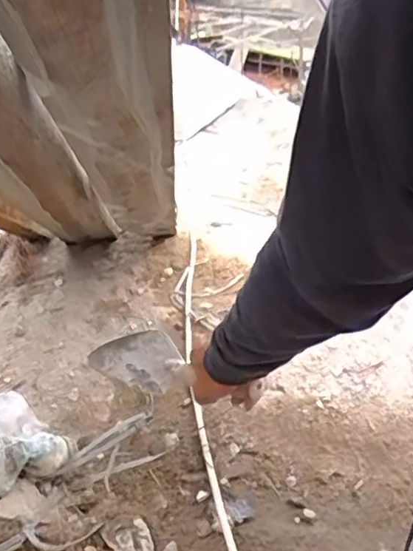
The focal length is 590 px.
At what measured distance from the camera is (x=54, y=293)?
1081 mm

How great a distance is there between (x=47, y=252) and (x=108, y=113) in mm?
752

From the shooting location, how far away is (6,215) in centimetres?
100.5

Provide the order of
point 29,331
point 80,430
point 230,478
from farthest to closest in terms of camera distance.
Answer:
1. point 29,331
2. point 80,430
3. point 230,478

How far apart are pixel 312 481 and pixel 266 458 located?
6.3 cm

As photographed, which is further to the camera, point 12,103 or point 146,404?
point 146,404

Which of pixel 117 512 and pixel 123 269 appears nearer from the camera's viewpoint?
pixel 117 512

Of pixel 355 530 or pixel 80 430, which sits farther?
pixel 80 430

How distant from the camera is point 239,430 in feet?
2.570

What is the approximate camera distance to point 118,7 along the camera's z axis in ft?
1.241

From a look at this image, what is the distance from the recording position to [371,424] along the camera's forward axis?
796 mm

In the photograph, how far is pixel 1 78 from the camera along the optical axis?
18.78 inches

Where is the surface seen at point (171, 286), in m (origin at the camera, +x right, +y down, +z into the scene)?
(-0.068, 0.021, 1.127)

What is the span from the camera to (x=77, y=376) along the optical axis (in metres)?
0.887

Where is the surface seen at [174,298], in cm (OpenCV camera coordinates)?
(-5.9, 4.3, 109.5)

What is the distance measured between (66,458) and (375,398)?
43.9cm

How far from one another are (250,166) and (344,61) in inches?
59.74

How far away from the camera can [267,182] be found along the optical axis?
161.9 centimetres

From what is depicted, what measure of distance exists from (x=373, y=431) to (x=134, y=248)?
26.59 inches

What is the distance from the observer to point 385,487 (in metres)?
0.698

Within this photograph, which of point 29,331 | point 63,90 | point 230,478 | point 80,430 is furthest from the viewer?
point 29,331

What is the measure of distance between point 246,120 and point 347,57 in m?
2.054

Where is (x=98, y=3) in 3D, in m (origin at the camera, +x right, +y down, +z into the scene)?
(-0.066, -0.167, 0.370)
